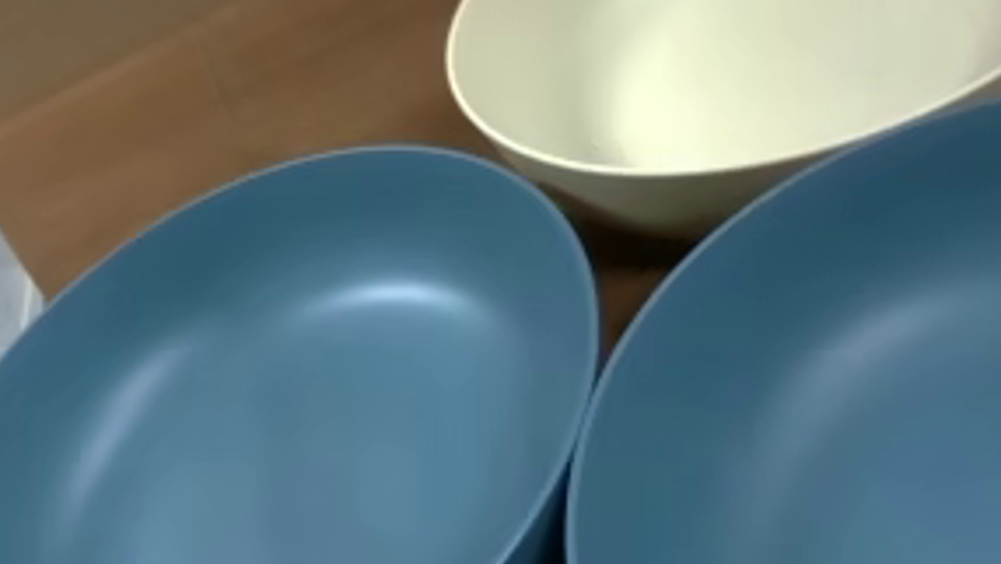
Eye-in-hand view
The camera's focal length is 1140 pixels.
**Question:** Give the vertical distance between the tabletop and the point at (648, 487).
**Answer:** It's 33 millimeters up.

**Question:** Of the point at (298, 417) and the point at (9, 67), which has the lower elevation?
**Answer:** The point at (298, 417) is lower.

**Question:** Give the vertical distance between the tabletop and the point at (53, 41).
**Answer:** Its height is 23 millimeters.

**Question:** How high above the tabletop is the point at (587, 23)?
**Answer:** It's 17 millimeters up.

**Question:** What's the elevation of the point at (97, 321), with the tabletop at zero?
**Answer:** It's 39 millimeters up.

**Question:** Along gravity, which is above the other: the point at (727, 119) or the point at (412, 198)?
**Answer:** The point at (412, 198) is higher.

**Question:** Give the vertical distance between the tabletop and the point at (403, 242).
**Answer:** Its height is 20 millimeters.

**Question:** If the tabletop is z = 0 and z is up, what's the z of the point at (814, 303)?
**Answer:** It's 23 millimeters up.

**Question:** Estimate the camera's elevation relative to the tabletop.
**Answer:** The camera is at 235 millimeters.

